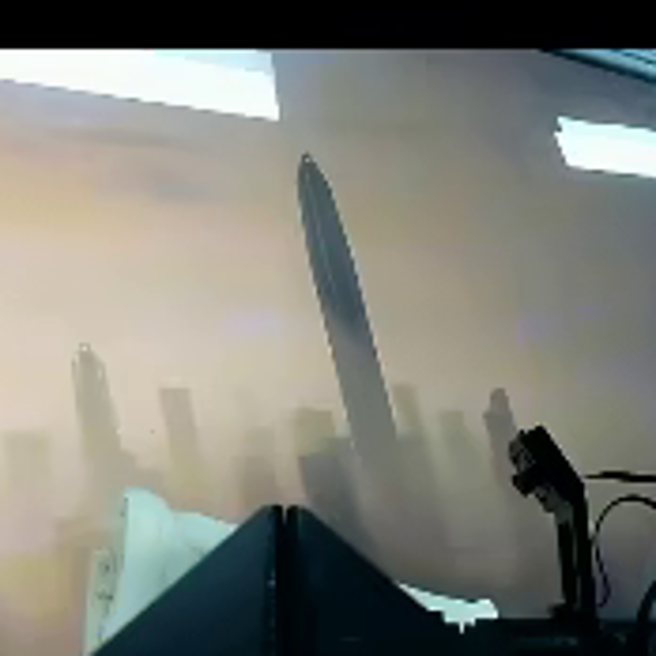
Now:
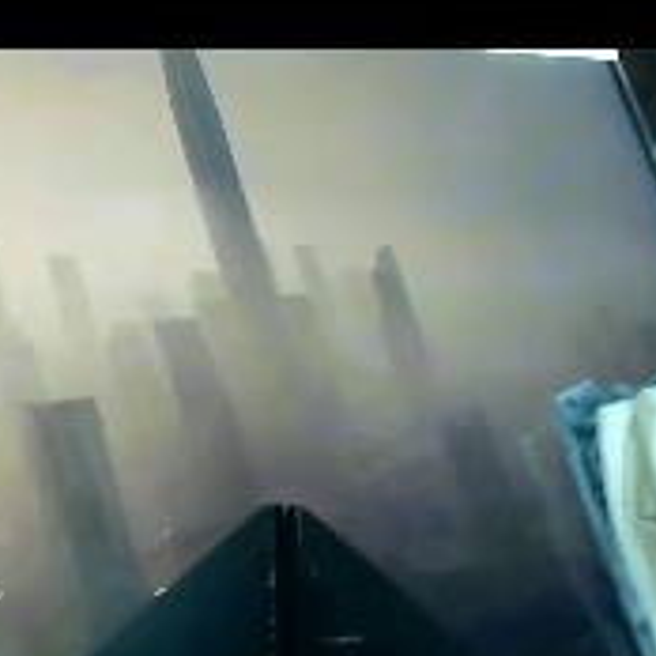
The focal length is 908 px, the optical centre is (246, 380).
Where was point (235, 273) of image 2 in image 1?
[363, 415]
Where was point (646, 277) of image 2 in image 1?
out of view
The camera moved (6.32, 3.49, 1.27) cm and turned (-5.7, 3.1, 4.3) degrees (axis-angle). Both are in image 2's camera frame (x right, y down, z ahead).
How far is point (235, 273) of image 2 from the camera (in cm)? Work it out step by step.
Same point in image 1: (363, 415)
Lens distortion: small
Without the rotation = (363, 415) rotated by (5.7, -3.1, -4.3) degrees = (312, 318)
Shift in x = 312 − 235 = 77 px
Pixels from centre = 312 − 246 = 66 px
Depth = (focal length × move right − pixels from centre × move ahead) / shift = (908 × 6.32 − 66 × 1.27) / 77 = (5738.56 − 83.82) / 77 = 5654.74 / 77 = 73.4 cm
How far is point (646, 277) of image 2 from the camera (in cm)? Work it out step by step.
Same point in image 1: out of view, so can't triangulate
Depth by eye ≈ 104.1 cm
